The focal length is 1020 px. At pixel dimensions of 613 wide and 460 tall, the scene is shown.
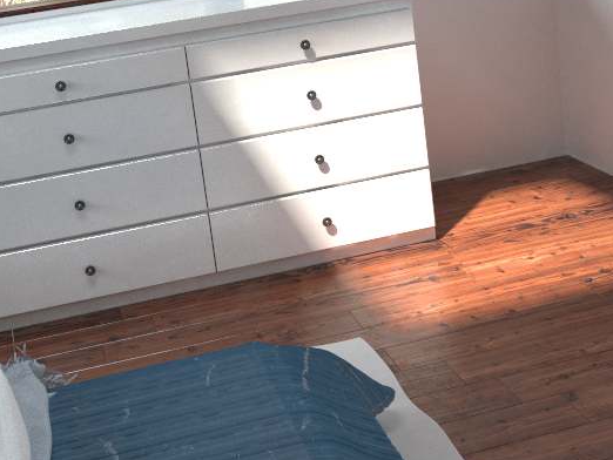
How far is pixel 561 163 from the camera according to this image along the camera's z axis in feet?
13.6

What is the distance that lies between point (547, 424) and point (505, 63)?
1934mm

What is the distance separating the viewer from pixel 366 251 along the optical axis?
11.5 ft

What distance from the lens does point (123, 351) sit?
303 centimetres

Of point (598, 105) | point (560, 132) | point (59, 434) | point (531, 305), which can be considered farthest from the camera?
point (560, 132)

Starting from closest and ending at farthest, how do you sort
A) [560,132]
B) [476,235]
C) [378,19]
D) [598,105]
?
1. [378,19]
2. [476,235]
3. [598,105]
4. [560,132]

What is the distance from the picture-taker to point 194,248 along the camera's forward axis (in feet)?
10.8

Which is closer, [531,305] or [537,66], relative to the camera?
[531,305]

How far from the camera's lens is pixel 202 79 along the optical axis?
3.16 metres

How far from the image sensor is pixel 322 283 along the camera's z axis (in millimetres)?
3326

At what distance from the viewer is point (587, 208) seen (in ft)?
12.1

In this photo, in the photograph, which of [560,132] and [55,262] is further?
[560,132]

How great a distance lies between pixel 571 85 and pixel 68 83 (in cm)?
205

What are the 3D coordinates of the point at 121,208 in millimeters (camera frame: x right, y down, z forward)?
(-573, -66, 3196)

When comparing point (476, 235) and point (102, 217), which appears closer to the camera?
point (102, 217)

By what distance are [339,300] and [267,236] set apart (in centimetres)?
34

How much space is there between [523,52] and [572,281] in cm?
124

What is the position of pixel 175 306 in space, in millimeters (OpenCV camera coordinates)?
(-409, 234, 3280)

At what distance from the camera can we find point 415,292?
3188 mm

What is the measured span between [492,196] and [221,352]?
6.12 feet

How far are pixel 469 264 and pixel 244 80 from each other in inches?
35.9

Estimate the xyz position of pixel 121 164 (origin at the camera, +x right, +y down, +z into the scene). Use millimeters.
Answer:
(-569, -197, 3154)

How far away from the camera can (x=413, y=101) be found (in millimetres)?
3356
